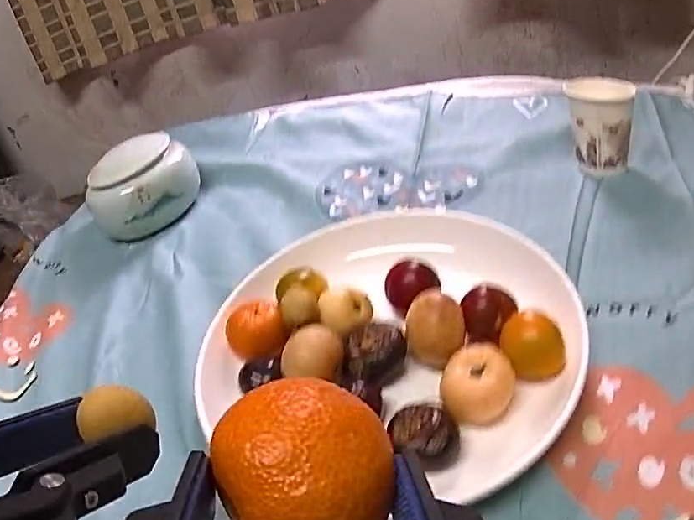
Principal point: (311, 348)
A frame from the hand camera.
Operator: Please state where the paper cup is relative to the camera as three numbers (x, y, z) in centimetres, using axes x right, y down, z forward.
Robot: (25.3, -20.1, 36.1)
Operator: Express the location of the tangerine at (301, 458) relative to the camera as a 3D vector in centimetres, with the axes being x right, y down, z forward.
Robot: (-0.1, 2.5, 10.3)
